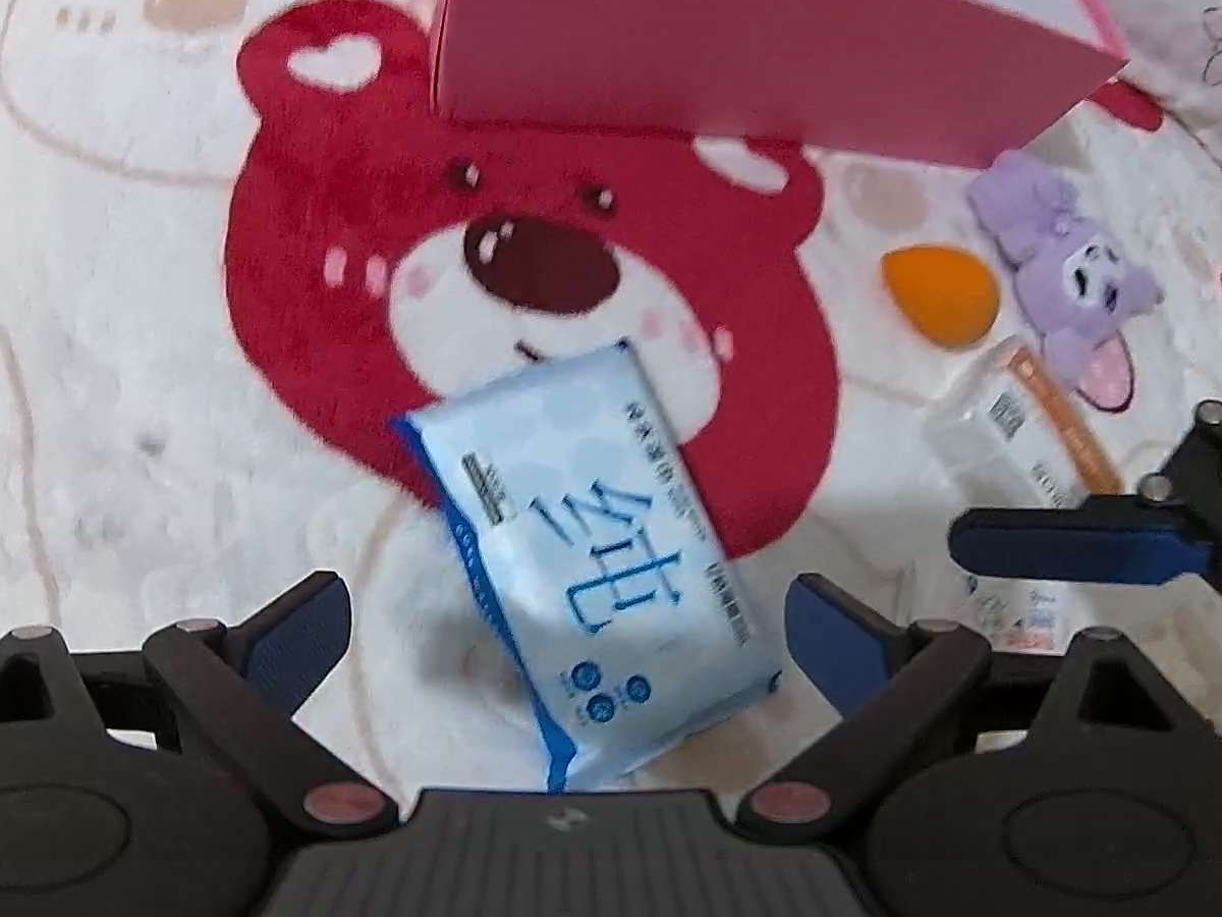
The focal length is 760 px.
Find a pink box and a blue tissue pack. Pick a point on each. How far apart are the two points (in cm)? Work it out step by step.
Pink box: at (716, 52), depth ≈ 24.2 cm
Blue tissue pack: at (590, 561), depth ≈ 20.7 cm
Difference across the image ≈ 17.3 cm
Depth difference = 24.2 - 20.7 = 3.5 cm
Distance = sqrt(difference across the image^2 + depth difference^2) = sqrt(17.3^2 + 3.5^2) = 17.7 cm
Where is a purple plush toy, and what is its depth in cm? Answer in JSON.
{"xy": [1062, 276], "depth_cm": 28.7}
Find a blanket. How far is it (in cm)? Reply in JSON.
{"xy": [45, 388], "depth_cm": 21.1}
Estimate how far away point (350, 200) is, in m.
0.26
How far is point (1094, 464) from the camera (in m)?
0.26
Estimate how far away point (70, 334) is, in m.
0.22
